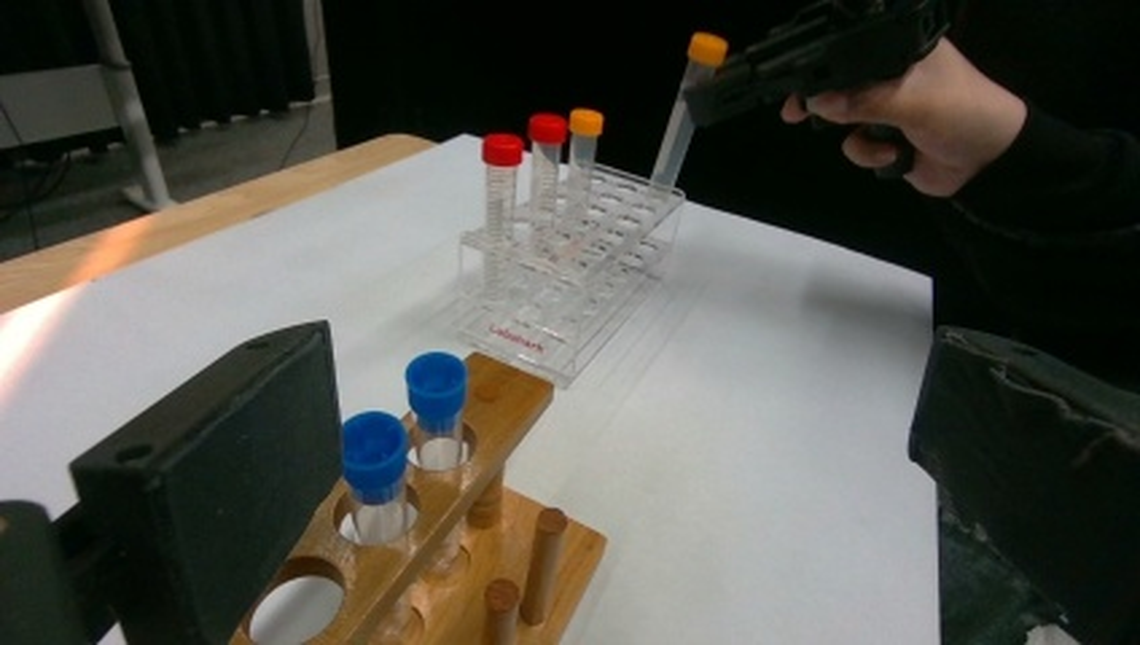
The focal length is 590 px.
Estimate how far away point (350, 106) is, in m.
1.46
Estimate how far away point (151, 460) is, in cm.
5.4
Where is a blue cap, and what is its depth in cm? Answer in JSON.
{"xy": [375, 458], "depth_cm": 13.3}
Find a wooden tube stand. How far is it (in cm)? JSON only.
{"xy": [377, 571], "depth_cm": 14.7}
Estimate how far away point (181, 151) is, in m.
2.01
